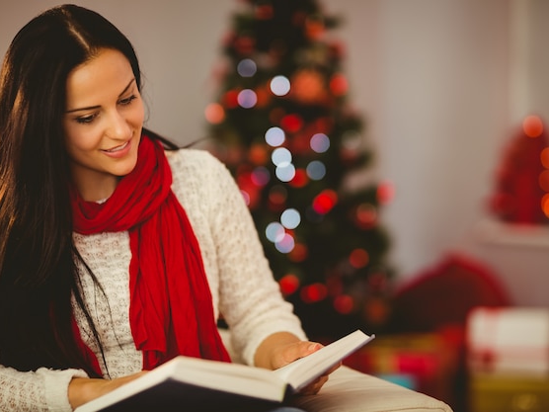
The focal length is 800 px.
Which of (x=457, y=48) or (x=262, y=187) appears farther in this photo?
(x=457, y=48)

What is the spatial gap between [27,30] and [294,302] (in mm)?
2019

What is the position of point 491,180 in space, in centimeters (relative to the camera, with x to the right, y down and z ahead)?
(99, -12, 364)

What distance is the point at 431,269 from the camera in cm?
360

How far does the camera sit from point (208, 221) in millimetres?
1485

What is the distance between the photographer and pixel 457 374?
3046 mm

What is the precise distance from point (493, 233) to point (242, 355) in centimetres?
227

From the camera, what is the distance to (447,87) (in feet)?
12.2

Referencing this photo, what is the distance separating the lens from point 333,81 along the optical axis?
10.1ft

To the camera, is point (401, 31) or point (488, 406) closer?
point (488, 406)

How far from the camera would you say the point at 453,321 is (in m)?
3.36

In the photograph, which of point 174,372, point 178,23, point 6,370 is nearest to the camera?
point 174,372

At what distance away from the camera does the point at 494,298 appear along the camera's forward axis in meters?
3.28

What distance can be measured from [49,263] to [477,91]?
2.78 metres

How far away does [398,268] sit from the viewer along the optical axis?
373cm

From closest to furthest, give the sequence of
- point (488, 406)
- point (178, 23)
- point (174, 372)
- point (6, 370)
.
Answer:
point (174, 372) → point (6, 370) → point (488, 406) → point (178, 23)

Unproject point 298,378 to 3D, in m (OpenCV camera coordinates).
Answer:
(0.03, 0.23, 1.04)

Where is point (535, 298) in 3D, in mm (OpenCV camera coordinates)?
(1086, 386, 3305)

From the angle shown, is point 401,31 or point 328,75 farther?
point 401,31

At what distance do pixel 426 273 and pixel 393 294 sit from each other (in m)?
0.17

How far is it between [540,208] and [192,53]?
1625 mm

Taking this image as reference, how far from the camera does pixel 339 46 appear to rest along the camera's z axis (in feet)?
10.2

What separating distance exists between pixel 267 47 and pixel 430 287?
1265 mm
